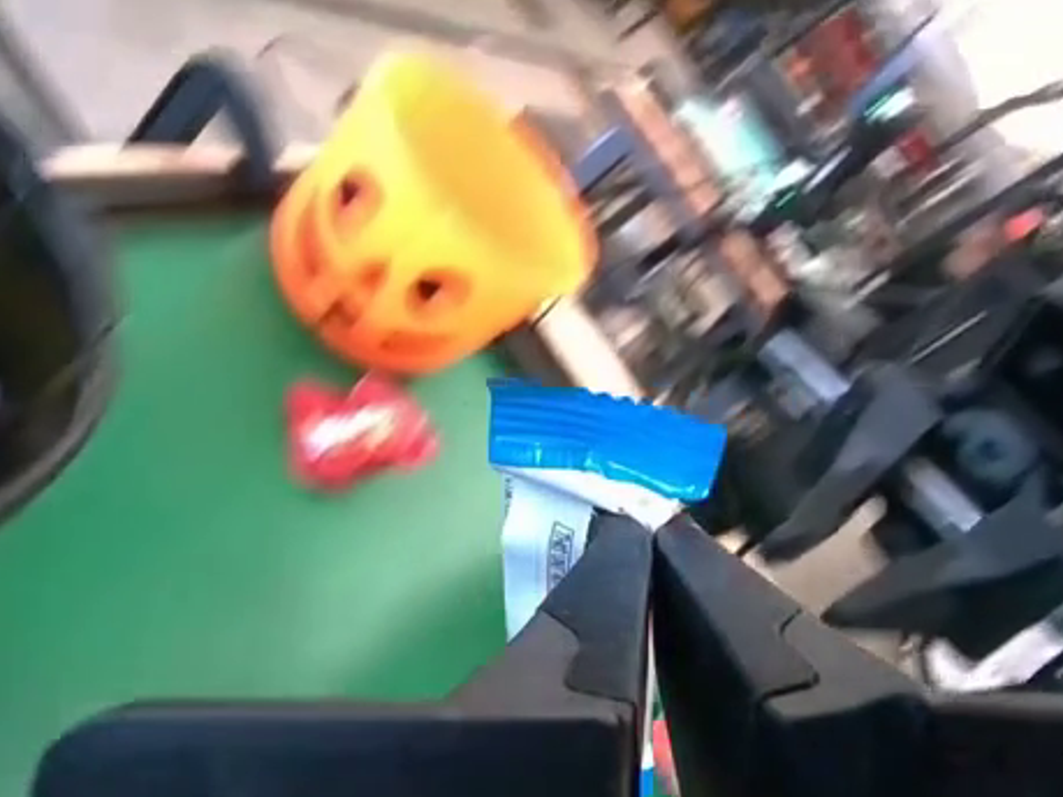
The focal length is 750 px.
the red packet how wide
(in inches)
3.0
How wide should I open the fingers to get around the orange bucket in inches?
5.8
